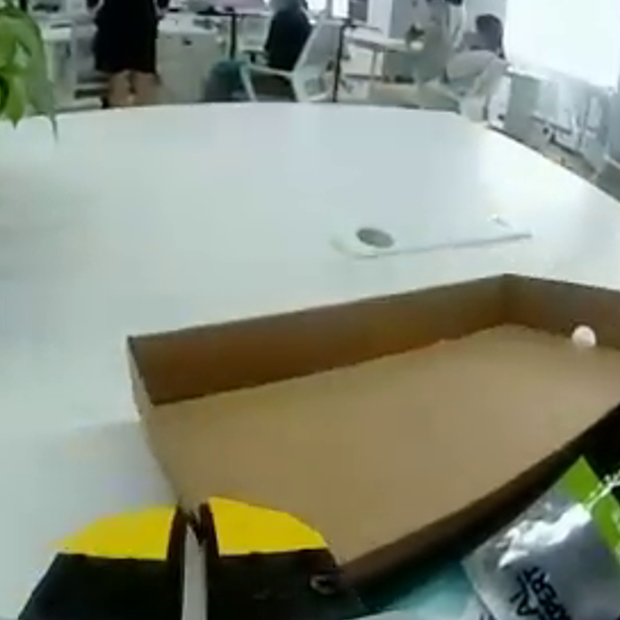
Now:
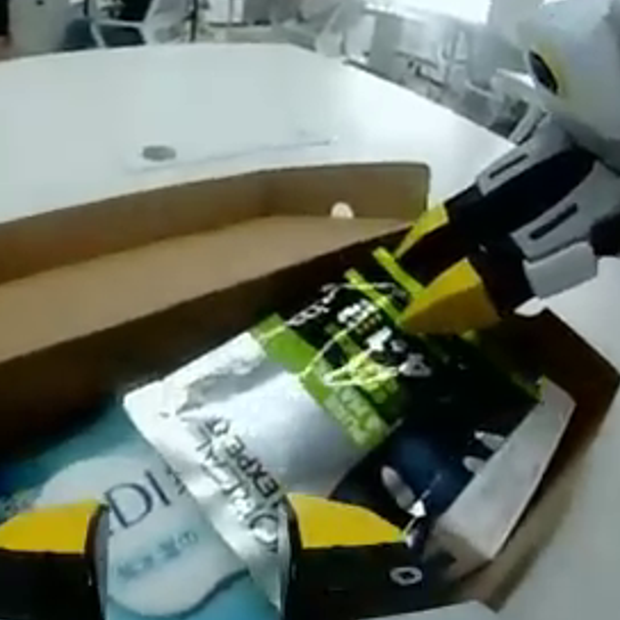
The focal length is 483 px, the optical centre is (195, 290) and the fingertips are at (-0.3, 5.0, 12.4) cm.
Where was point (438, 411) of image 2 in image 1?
out of view
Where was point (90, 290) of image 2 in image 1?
[367, 404]
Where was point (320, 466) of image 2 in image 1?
[604, 609]
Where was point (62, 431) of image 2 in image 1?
[396, 586]
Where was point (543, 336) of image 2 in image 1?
out of view
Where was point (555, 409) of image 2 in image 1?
out of view
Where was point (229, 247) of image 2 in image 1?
[487, 368]
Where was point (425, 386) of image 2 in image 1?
out of view
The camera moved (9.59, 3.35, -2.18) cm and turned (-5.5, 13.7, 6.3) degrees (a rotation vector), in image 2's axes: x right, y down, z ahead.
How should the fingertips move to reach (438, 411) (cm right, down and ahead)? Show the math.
Same point in image 1: out of view, so can't triangulate
Depth by eye ≈ 18.3 cm
Right of the camera ≈ 10.4 cm
Down from the camera ≈ 5.2 cm
Offset = (right, down, depth) − fingertips = (10.4, 5.2, 18.3) − (-0.3, 5.0, 12.4) = (10.7, 0.2, 5.9) cm
Between the fingers? no
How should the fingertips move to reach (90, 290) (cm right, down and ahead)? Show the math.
Same point in image 1: (367, 404)
Lens distortion: too large to triangulate
Depth by eye ≈ 24.4 cm
Right of the camera = (x − centre x) × depth / focal length = (90 − 195) × 24.4 / 483 = -5.3 cm
Down from the camera = (y − centre y) × depth / focal length = (290 − 290) × 24.4 / 483 = 0.0 cm
Offset = (right, down, depth) − fingertips = (-5.3, 0.0, 24.4) − (-0.3, 5.0, 12.4) = (-5.0, -5.0, 12.0) cm
Between the fingers? no
